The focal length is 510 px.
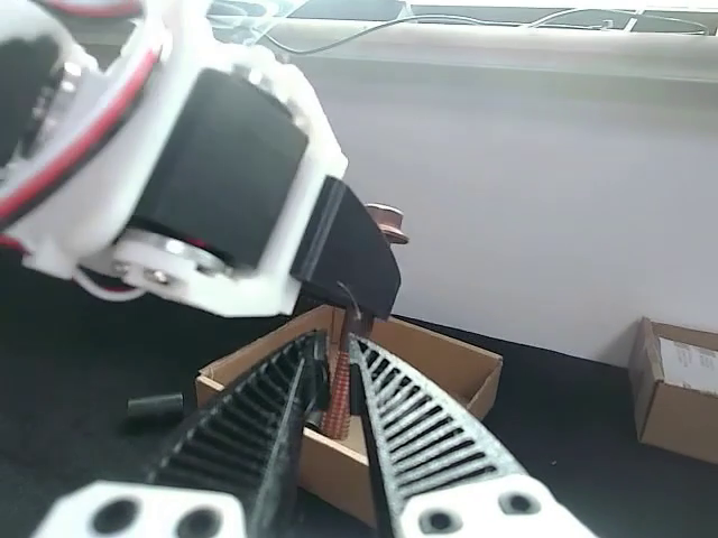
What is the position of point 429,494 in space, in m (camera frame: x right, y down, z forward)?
(0.012, 0.036, 0.080)

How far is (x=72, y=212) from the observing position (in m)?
0.11

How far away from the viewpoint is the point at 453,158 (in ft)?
1.51

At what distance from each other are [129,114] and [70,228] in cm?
2.7

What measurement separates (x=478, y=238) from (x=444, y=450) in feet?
1.32

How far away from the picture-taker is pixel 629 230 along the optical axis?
16.90 inches

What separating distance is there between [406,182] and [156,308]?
0.924ft

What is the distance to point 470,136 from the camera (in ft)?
1.47

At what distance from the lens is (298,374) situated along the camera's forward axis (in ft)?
0.39

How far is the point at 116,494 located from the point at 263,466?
0.92 inches

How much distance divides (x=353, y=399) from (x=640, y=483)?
0.29 metres

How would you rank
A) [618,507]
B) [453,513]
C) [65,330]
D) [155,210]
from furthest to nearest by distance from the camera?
[65,330]
[618,507]
[155,210]
[453,513]

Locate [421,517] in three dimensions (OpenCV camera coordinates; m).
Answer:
(0.010, 0.038, 0.076)

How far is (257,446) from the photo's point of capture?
9.4cm

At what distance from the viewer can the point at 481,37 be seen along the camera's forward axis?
0.36m

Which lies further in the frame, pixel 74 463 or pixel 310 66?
pixel 310 66

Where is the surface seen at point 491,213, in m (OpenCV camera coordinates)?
(0.126, -0.044, 0.465)

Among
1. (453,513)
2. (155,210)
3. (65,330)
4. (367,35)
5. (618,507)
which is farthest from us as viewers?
(65,330)

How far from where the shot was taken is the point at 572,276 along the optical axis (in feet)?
1.50

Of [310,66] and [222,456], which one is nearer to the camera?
[222,456]

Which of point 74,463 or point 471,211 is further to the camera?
point 471,211

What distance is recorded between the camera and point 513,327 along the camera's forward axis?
49.2 cm

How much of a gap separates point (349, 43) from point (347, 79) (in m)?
0.07
